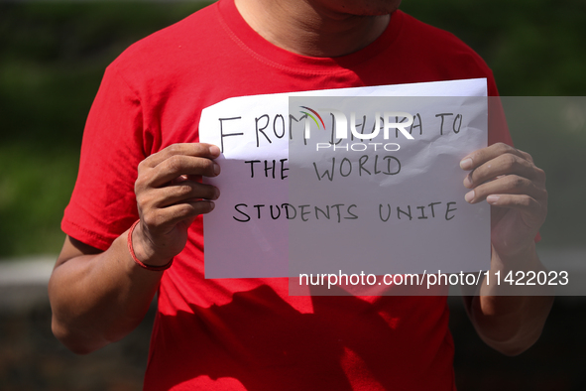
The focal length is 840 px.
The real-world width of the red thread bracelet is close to 2.1 inches.
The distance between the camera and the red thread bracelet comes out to 33.9 inches.
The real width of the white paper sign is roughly 10.1 inches.
